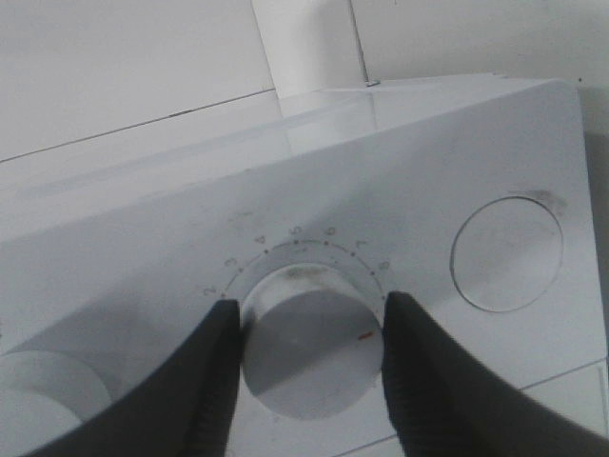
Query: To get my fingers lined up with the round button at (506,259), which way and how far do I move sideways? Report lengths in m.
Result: right by 0.060 meters
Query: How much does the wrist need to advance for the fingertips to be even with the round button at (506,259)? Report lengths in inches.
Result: approx. 0.9 inches
